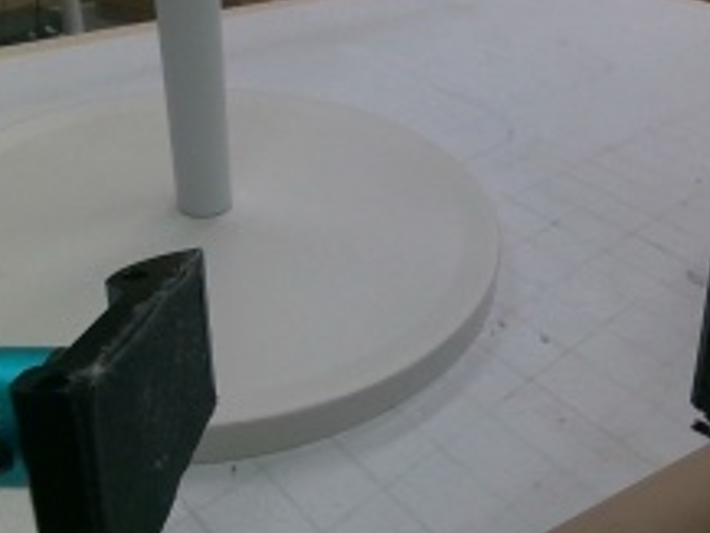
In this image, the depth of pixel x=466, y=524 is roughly 16.8 centimetres.
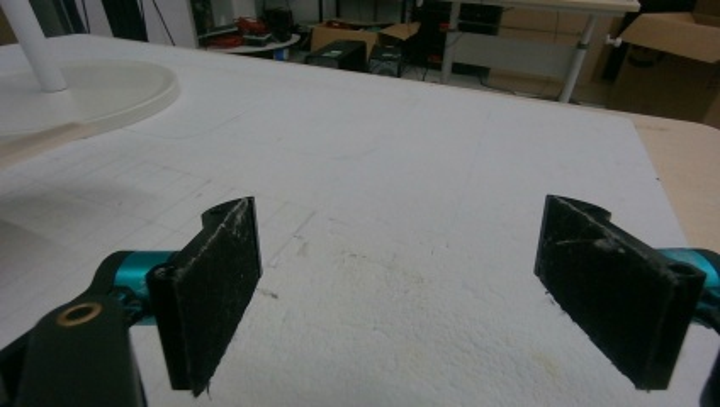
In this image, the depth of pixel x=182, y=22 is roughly 206.4 centimetres.
